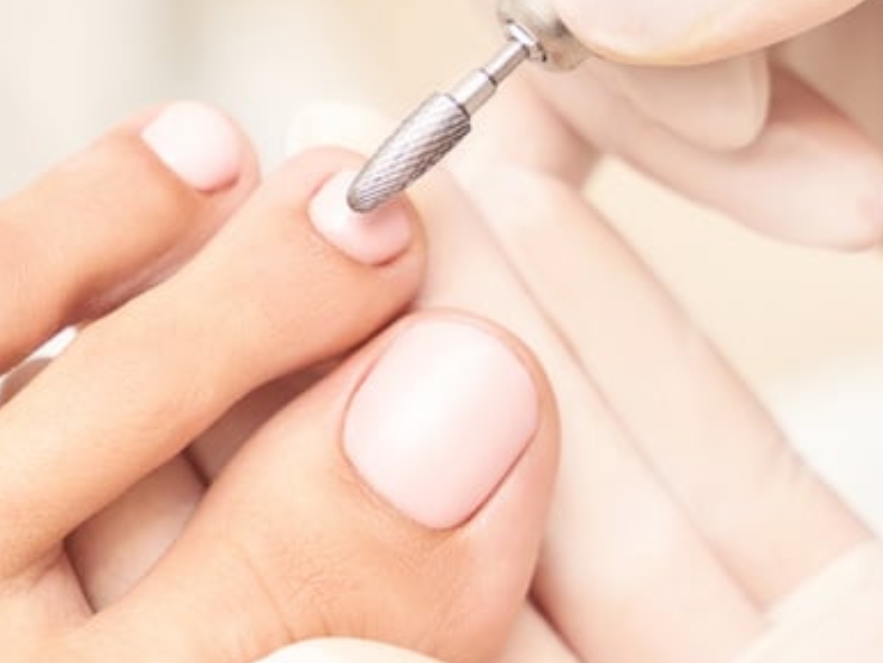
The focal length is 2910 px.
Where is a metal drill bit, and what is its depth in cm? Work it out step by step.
Position in the image: (436, 129)
Opposite edges: (352, 207), (530, 37)
Size in pixels = √((530 - 352)² + (207 - 37)²) = 246 px
Actual size ≈ 1.8 cm
Distance from the camera = focal length × actual size / size in pixels = 2910 × 1.8 / 246 = 21.3 cm
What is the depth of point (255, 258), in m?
0.223
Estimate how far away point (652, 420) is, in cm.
25.5
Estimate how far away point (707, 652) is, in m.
0.244
